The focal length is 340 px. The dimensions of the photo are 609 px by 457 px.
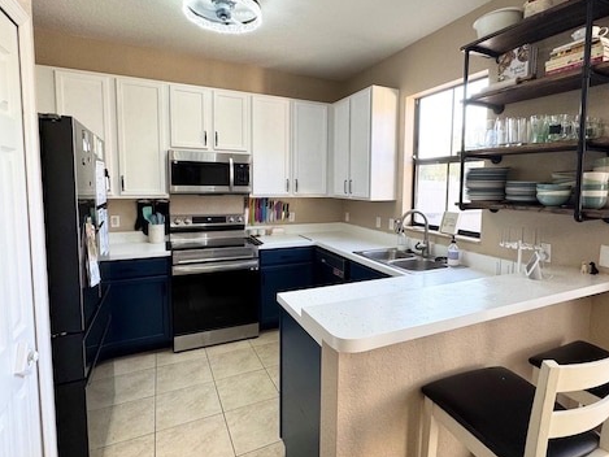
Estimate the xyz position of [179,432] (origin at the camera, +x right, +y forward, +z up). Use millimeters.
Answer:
(-707, 2096, -1178)

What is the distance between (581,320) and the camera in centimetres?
168

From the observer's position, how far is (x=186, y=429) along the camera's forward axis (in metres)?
2.12

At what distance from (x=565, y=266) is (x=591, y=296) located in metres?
0.18

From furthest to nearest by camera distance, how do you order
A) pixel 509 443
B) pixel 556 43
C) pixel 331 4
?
pixel 331 4
pixel 556 43
pixel 509 443

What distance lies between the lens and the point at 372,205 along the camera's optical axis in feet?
11.6

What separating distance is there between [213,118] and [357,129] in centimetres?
137

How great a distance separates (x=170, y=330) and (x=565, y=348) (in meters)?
2.77

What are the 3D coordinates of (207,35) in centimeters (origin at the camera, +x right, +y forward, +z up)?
(-80, 286, 162)

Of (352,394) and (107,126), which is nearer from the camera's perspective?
(352,394)

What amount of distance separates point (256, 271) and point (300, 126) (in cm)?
158

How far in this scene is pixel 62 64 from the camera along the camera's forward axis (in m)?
2.98

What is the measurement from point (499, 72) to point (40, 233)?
96.5 inches

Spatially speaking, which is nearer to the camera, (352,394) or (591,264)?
(352,394)

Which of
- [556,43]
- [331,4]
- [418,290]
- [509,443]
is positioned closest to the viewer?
[509,443]

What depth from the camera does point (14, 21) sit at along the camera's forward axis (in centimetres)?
115

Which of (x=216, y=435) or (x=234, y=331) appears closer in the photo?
(x=216, y=435)

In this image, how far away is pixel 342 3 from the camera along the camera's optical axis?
7.32 ft

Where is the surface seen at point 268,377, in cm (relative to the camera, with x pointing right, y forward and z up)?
(-26, 263, -110)

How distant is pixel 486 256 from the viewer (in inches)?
89.5

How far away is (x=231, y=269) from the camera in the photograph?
10.0 ft

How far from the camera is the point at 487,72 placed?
7.03 ft

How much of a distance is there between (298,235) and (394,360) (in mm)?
2709
